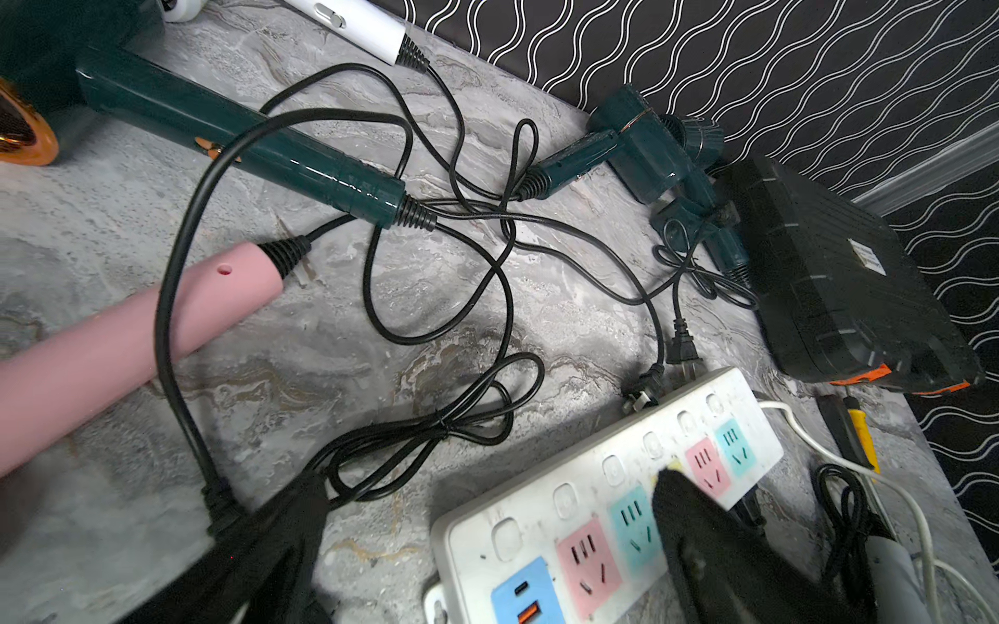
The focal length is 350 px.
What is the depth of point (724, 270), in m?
0.429
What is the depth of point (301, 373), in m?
0.197
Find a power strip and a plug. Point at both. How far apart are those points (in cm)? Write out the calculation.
Power strip: pixel (549, 553), depth ≈ 18.5 cm
Plug: pixel (643, 395), depth ≈ 26.9 cm
Offset in the image plane ≈ 10.3 cm
Depth offset = 26.9 − 18.5 = 8.4 cm
Total distance = √(offset in the image plane² + depth offset²) = √(10.3² + 8.4²) = 13.3 cm
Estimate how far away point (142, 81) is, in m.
0.178
